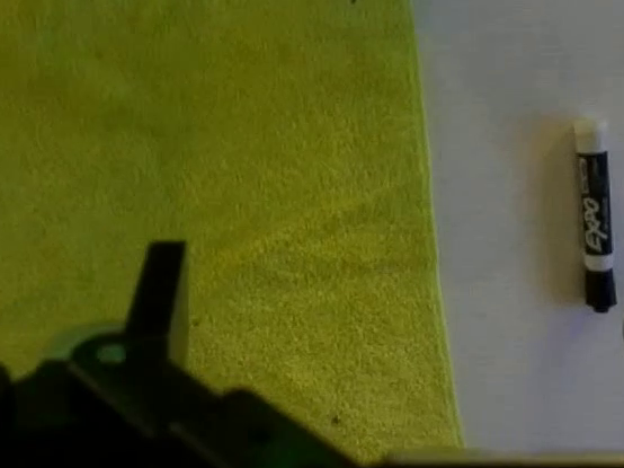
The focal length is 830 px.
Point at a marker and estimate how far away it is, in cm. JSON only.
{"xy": [596, 218], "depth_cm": 50.3}
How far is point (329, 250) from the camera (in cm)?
50.4
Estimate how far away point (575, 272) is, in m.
0.517
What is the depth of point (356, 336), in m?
0.516
